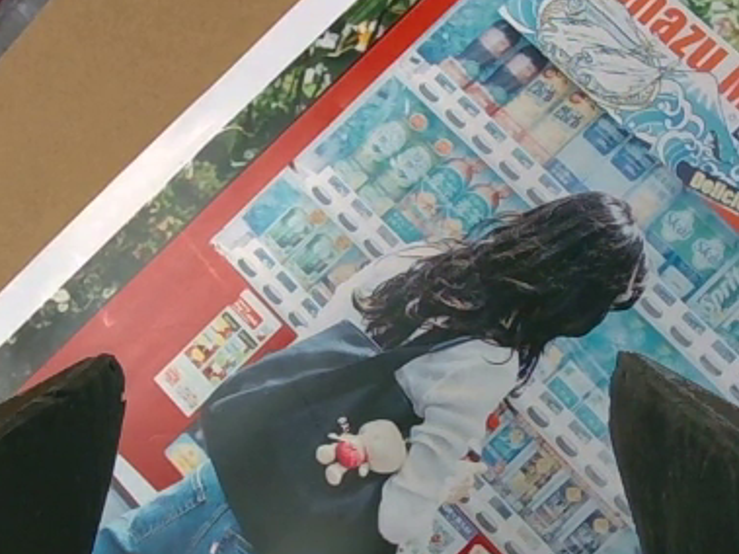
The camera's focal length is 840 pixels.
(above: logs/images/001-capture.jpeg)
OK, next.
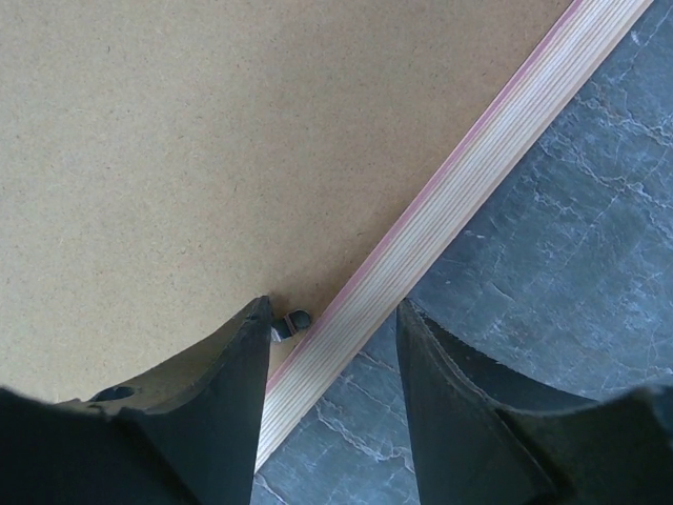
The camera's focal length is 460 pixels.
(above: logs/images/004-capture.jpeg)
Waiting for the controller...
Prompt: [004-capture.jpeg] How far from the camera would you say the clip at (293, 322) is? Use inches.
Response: 6.3 inches.

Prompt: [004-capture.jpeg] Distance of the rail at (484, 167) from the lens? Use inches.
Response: 5.8 inches.

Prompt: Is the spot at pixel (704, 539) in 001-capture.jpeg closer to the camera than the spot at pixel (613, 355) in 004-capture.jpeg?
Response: Yes.

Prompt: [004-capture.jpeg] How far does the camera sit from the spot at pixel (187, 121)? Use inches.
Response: 5.9 inches.

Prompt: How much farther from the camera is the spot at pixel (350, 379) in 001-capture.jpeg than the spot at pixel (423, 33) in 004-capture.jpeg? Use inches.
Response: 5.1 inches.

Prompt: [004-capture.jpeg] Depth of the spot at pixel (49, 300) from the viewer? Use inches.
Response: 6.5 inches.

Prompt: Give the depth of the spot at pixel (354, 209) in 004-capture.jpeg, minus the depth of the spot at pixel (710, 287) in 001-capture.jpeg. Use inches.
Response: -4.2 inches.

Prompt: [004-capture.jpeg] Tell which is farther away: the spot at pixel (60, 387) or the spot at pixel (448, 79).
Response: The spot at pixel (60, 387).

